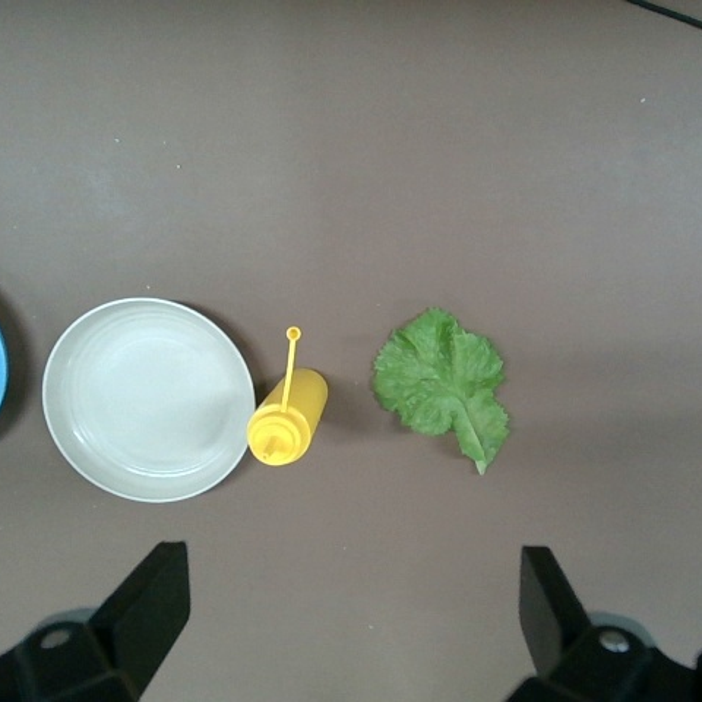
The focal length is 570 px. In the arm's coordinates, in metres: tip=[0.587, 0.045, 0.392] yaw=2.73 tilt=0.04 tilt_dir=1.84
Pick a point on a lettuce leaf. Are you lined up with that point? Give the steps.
Lettuce leaf: at (438, 372)
Spot straight below the gripper: (372, 357)
Error right in the image ≈ 0.062 m
Error up in the image ≈ -0.013 m
Image right, in the arm's axes = (cos(yaw), sin(yaw)) = (cos(2.73), sin(2.73)) = (-0.916, 0.400)
Image up, in the arm's axes = (-sin(yaw), cos(yaw)) = (-0.400, -0.916)
Move = error right × image right + error up × image up = 0.062 × (-0.916, 0.400) + (-0.013) × (-0.400, -0.916) = (-0.052, 0.037) m
New position = tip + move = (0.587, 0.045) + (-0.052, 0.037) = (0.535, 0.082) m
Length of the move = √((-0.052)² + 0.037²) = 0.064 m
Lined up (within 0.02 m)? 0.064 ≥ 0.02, so no
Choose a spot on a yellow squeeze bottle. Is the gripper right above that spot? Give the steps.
Yellow squeeze bottle: at (281, 427)
Spot straight below the gripper: (372, 357)
Error right in the image ≈ -0.065 m
Error up in the image ≈ -0.027 m
Image right, in the arm's axes = (cos(yaw), sin(yaw)) = (cos(2.73), sin(2.73)) = (-0.916, 0.400)
Image up, in the arm's axes = (-sin(yaw), cos(yaw)) = (-0.400, -0.916)
Move = error right × image right + error up × image up = -0.065 × (-0.916, 0.400) + (-0.027) × (-0.400, -0.916) = (0.070, -0.001) m
New position = tip + move = (0.587, 0.045) + (0.070, -0.001) = (0.657, 0.044) m
Length of the move = √(0.070² + (-0.001)²) = 0.070 m
Lined up (within 0.02 m)? 0.070 ≥ 0.02, so no
